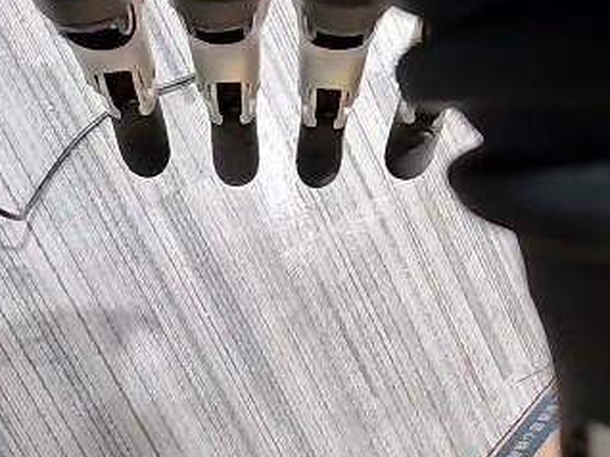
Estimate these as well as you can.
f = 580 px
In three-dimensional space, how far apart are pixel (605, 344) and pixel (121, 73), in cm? Around 11.5 cm
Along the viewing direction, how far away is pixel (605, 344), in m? Around 0.051 m
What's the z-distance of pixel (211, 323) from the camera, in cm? Around 62.7 cm
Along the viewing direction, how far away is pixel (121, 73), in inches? Around 5.2 in
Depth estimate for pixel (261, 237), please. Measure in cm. Around 67.8 cm
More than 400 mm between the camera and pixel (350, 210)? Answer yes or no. Yes
